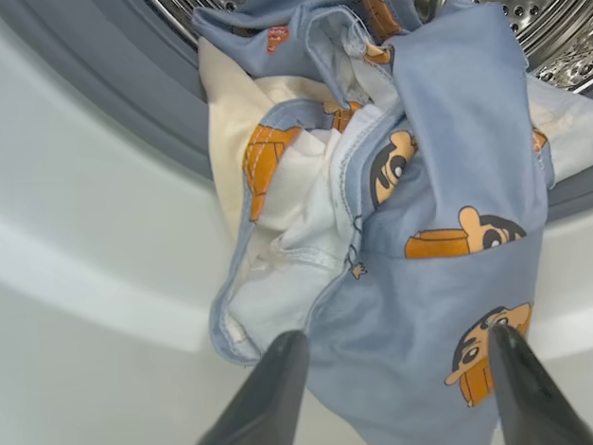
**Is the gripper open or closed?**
The gripper is open, with its two fingers apart.

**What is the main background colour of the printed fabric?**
The printed fabric is mainly a soft greyish blue.

**Need depth of point x=62, y=117 from the camera. [inches] Just the number.**
7

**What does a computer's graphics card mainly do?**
A graphics card mainly produces the images that are shown on the screen.

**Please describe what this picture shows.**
A blue cloth item with cartoon prints and a pale lining hangs out of a perforated metal drum over a white surface, with two dark gripper fingers at the bottom of the view.

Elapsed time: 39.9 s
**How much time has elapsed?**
The elapsed time is 39.9 seconds.

